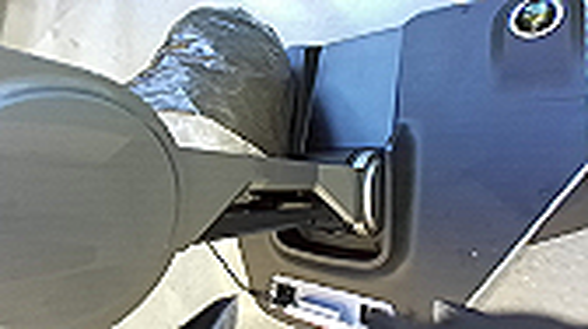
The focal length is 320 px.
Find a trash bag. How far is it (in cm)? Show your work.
Pixel: (215, 78)
Edges: (162, 47), (287, 94)
Span in pixels = sqrt((287 - 162)**2 + (94 - 47)**2) = 134 px
Real span ~ 18.7 cm
Distance from the camera = focal length * real span / span in pixels = 320 * 18.7 / 134 = 44.7 cm
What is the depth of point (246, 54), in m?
0.455
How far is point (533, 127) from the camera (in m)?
0.391
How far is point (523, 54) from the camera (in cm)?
40.4
